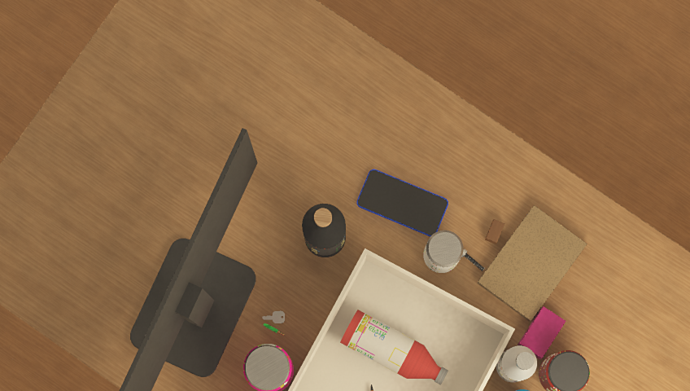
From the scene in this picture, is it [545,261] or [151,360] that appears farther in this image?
[545,261]

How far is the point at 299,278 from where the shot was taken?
3214 millimetres

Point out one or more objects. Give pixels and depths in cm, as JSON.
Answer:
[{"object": "can", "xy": [443, 251], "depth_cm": 309.8}, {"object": "phone", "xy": [402, 203], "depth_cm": 322.4}]

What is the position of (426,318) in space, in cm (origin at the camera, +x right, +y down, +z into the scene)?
(15.0, 22.5, 320.1)

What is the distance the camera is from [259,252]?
3220mm

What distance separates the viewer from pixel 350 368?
10.462ft

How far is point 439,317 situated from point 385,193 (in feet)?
0.814

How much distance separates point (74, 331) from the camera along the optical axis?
10.503 ft

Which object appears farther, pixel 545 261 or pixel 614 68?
pixel 614 68

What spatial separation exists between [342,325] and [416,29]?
3.078 ft

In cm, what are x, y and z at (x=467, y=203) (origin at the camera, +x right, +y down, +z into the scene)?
(22.6, 1.4, 323.2)

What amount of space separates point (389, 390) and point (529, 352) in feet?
0.957

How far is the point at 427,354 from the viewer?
10.305 ft

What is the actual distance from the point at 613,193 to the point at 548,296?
2.380 feet

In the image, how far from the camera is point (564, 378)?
304.7 cm

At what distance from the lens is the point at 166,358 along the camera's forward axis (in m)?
3.105

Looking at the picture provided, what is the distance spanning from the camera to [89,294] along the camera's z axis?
3.210 m
